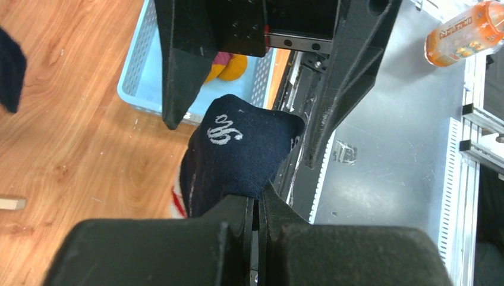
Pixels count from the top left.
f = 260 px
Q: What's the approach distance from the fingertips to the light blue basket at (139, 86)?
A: Around 26.2 centimeters forward.
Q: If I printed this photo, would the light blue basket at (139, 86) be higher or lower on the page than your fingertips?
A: In the photo, the light blue basket at (139, 86) appears higher than the fingertips.
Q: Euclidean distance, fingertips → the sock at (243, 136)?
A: The sock at (243, 136) is 3.4 centimeters away.
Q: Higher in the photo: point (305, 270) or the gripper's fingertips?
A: The gripper's fingertips are higher in the photo.
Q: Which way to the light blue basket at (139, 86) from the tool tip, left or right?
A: Left, as far as I can tell.
